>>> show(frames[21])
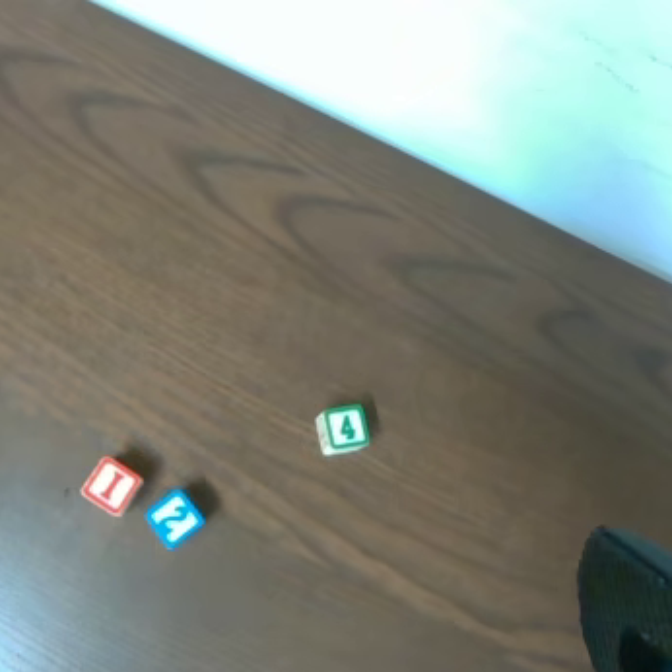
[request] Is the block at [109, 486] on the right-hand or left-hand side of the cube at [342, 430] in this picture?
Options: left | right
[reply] left
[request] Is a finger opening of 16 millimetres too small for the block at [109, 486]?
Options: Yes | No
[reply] Yes
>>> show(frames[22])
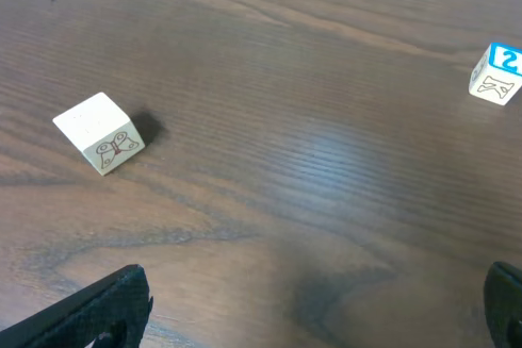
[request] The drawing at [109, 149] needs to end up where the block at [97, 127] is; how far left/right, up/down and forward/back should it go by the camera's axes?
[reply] 3 millimetres to the left, 12 millimetres up, 6 millimetres back.
